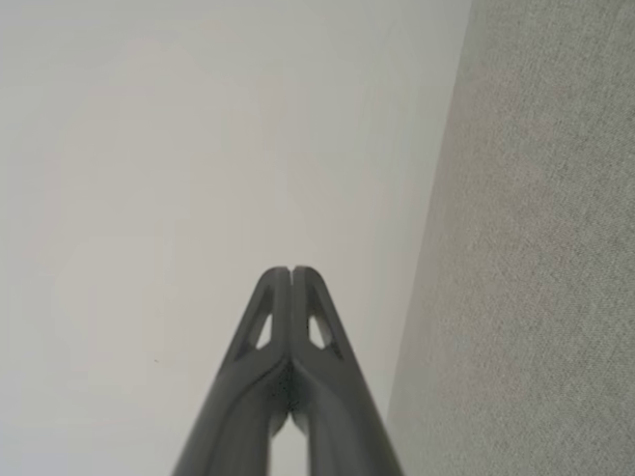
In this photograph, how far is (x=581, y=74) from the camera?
208mm

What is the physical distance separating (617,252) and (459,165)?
17.4cm

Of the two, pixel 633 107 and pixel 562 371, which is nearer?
pixel 633 107

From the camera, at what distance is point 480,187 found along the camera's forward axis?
312 mm

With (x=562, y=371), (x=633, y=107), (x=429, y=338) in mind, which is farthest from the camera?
(x=429, y=338)

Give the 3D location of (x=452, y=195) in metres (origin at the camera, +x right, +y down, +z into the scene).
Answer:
(0.095, -0.030, 0.367)

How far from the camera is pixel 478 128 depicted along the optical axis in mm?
318

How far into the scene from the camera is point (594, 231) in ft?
0.664

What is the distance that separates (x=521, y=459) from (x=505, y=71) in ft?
0.649

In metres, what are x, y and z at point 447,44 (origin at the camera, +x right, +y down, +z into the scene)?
(0.143, -0.211, 0.555)

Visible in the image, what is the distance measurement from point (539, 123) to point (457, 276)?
0.137 m

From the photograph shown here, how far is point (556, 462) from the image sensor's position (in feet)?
0.763

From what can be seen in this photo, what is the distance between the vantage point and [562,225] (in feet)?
0.729

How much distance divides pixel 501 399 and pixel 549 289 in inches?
3.12

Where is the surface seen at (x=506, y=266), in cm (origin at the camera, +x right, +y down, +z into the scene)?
(9.8, 1.4, 27.5)

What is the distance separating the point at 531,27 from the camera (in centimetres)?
24.9

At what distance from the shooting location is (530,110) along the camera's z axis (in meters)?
0.249

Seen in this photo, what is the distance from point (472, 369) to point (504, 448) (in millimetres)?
53

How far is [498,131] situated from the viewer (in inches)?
11.32

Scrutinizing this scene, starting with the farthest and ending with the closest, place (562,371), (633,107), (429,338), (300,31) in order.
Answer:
(300,31) > (429,338) > (562,371) > (633,107)

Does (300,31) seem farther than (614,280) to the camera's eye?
Yes

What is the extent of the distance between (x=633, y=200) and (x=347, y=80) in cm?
40.4

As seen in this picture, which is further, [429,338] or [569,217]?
[429,338]
